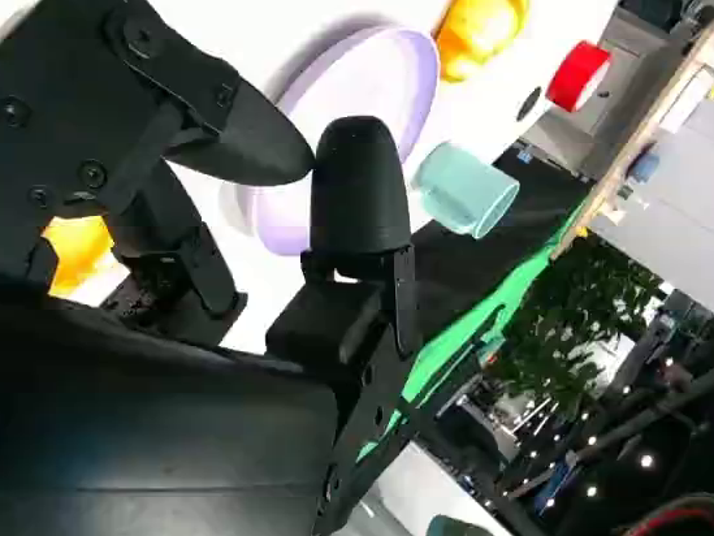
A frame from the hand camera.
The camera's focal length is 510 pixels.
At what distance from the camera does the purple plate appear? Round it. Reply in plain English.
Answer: The distance from the camera to the purple plate comes out to 39 cm.
